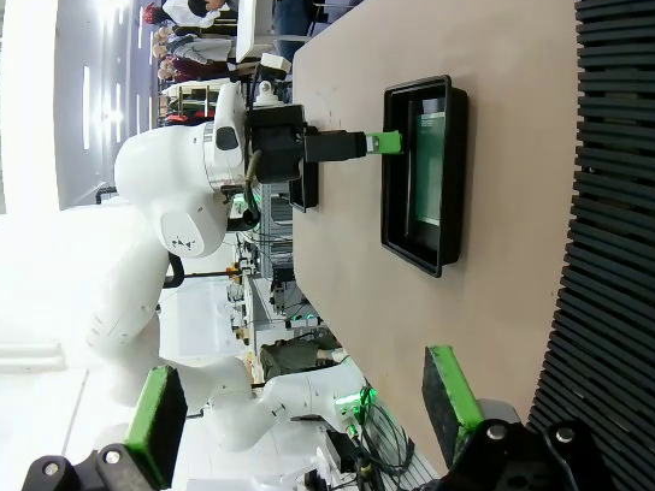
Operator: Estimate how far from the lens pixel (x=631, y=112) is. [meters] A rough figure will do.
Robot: 0.20 meters
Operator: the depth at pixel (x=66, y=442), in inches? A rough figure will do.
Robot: 119 inches
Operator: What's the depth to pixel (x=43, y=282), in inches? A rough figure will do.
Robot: 151 inches
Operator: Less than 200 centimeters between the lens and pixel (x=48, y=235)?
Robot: Nope
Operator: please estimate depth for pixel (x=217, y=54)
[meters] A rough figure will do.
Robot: 5.04 meters
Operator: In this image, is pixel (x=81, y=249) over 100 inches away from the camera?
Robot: Yep
